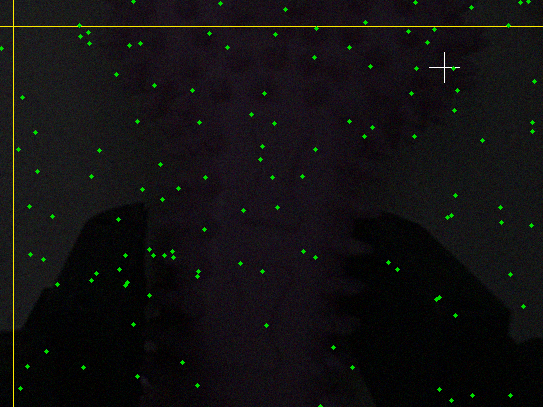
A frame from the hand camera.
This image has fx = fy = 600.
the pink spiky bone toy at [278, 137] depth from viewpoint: 7.8 cm
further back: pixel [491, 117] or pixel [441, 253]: Pixel [491, 117]
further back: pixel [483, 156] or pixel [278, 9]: Pixel [483, 156]
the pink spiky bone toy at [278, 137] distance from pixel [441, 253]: 2.6 cm
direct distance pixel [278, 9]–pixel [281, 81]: 1.0 cm
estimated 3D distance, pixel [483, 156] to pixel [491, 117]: 0.8 cm
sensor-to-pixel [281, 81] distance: 7.9 cm
